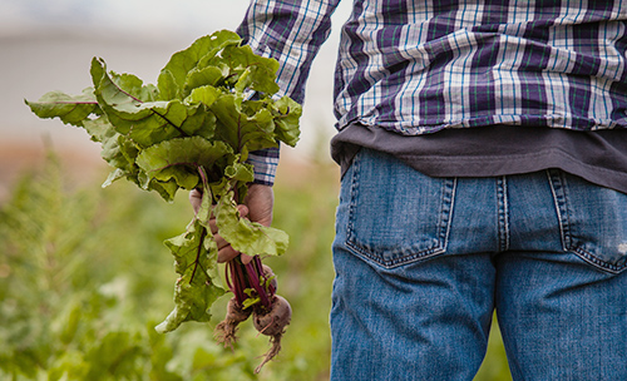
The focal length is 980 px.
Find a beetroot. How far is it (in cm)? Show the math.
Location: (255, 303)
Edges: (247, 263), (265, 364)
Size in the image = √((265 - 247)² + (364 - 263)²) = 103 px
Physical size ≈ 15.4 cm
Distance = focal length · physical size / size in the image = 980 · 15.4 / 103 = 146.5 cm
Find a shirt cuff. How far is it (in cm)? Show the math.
Location: (263, 166)
Edges: (263, 149), (263, 184)
Size in the image = 184 - 149 = 35 px
Physical size ≈ 5.1 cm
Distance = focal length · physical size / size in the image = 980 · 5.1 / 35 = 142.8 cm
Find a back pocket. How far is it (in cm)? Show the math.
Location: (396, 211)
Edges: (353, 163), (437, 253)
Size in the image = √((437 - 353)² + (253 - 163)²) = 123 px
Physical size ≈ 16.0 cm
Distance = focal length · physical size / size in the image = 980 · 16.0 / 123 = 127.5 cm
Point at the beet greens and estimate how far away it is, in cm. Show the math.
Location: (192, 153)
Edges: (167, 63), (247, 306)
Size in the image = √((247 - 167)² + (306 - 63)²) = 256 px
Physical size ≈ 35.3 cm
Distance = focal length · physical size / size in the image = 980 · 35.3 / 256 = 135.1 cm
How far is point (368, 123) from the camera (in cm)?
129.9
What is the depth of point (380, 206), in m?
1.285
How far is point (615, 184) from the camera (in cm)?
123.0
